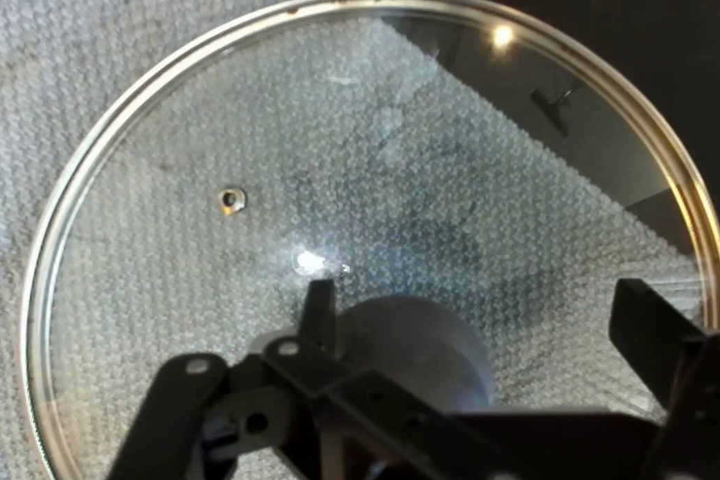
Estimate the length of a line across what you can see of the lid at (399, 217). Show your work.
Real size: about 25.6 cm
Endpoints: (28, 273), (696, 174)
Apparent size = sqrt((696 - 28)^2 + (273 - 174)^2) = 675 px
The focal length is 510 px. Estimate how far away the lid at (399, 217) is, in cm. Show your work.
Depth = focal length * real size / apparent size = 510 * 25.6 / 675 = 19.3 cm
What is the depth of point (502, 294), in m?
0.201
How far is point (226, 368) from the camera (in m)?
0.108
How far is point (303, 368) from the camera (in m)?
0.109
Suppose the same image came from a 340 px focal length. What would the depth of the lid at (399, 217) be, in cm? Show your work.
Depth = focal length * real size / apparent size = 340 * 25.6 / 675 = 12.9 cm
